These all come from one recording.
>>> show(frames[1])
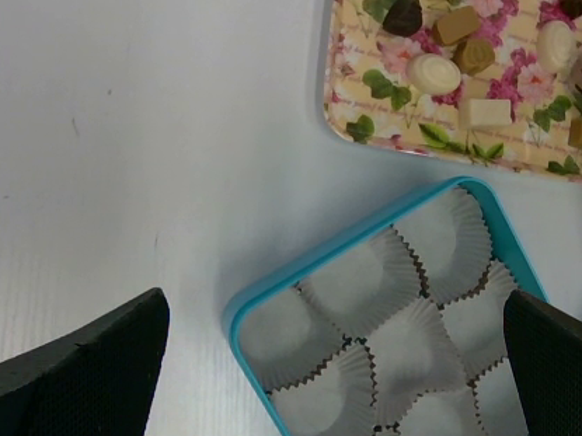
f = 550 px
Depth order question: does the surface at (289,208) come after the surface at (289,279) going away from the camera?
yes
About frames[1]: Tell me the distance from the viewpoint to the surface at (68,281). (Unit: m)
0.332 meters
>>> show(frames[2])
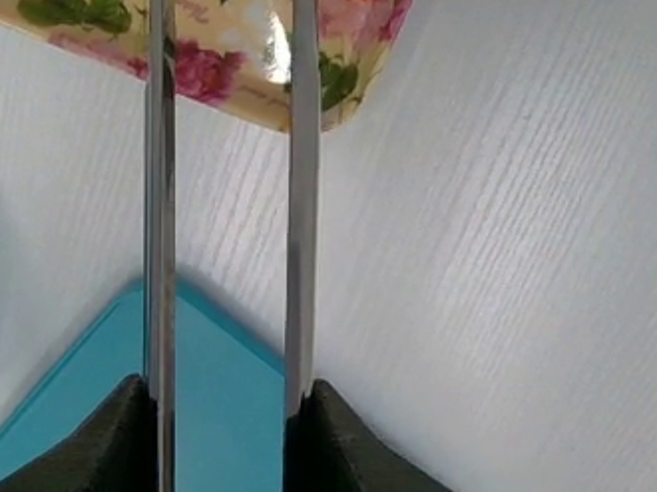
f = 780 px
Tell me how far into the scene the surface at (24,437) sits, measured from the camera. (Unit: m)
0.324 meters
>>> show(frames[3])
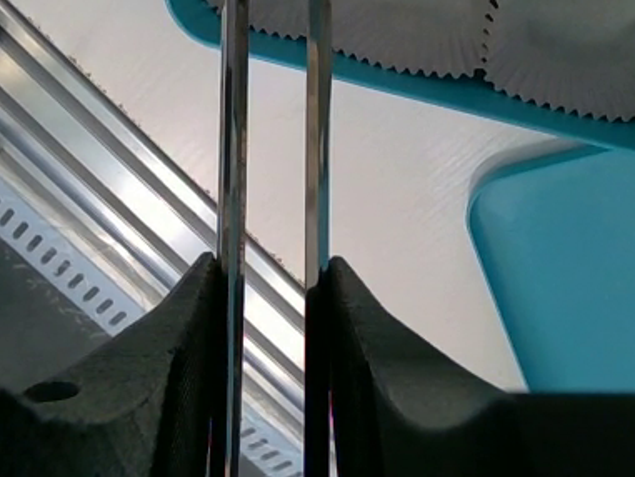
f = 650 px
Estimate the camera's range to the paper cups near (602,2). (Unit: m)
0.219 meters
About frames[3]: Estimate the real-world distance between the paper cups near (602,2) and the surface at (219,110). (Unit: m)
0.167 meters
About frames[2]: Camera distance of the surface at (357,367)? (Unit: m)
0.302 meters
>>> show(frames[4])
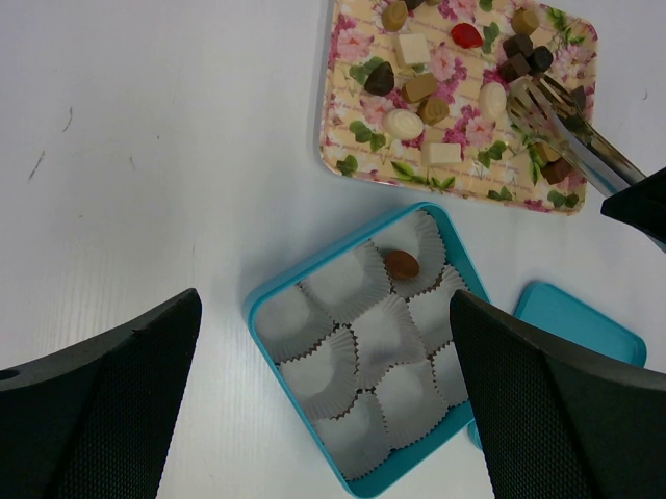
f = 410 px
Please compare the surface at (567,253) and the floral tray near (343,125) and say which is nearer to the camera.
the floral tray near (343,125)
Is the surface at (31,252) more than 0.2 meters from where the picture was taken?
yes
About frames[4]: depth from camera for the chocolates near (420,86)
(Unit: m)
0.366 meters
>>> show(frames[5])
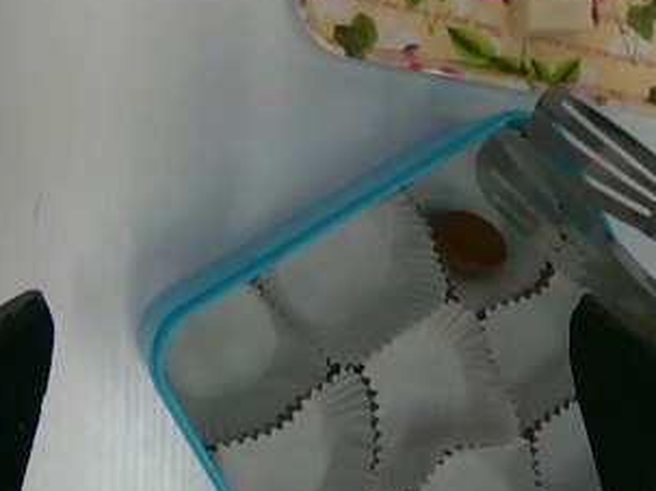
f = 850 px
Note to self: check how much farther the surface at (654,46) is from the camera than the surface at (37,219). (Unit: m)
0.076 meters
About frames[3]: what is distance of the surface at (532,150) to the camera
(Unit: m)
0.275 meters
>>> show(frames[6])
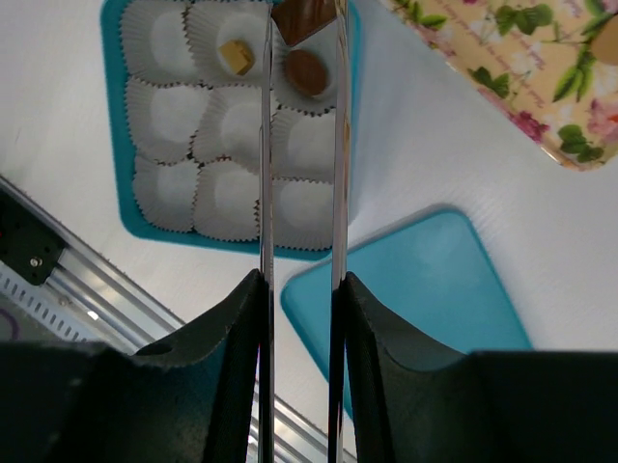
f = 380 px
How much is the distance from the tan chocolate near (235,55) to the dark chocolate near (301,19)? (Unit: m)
0.116 meters
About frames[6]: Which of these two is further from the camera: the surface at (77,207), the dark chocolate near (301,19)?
the surface at (77,207)
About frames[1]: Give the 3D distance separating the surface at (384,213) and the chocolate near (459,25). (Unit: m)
0.142 meters
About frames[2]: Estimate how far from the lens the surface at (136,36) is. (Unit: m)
0.258 meters
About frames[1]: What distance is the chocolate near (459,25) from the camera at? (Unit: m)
0.369 meters
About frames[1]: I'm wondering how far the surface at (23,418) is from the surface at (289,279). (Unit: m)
0.229 meters
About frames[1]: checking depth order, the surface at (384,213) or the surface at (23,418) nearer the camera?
the surface at (23,418)
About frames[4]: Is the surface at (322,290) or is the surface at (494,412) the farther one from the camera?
the surface at (322,290)
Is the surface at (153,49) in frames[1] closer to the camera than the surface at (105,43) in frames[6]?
no
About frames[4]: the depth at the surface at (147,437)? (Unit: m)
0.106 meters
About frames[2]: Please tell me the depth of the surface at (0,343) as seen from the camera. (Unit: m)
0.309 meters
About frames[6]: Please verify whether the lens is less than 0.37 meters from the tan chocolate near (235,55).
yes
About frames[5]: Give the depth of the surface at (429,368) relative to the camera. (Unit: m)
0.358 meters
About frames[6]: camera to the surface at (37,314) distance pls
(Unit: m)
0.436 meters
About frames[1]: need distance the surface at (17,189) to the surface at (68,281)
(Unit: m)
0.059 meters
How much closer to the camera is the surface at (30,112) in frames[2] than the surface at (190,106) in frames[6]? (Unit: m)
0.047 meters
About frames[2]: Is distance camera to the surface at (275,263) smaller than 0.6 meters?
yes
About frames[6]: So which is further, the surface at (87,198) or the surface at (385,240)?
the surface at (87,198)
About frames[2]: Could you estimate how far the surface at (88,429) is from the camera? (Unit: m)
0.108 meters
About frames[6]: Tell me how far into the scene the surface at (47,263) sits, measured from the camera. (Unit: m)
0.402 meters
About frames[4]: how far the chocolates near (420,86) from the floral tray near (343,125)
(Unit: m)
0.078 meters
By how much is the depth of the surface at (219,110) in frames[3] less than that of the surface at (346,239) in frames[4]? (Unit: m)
0.046 meters
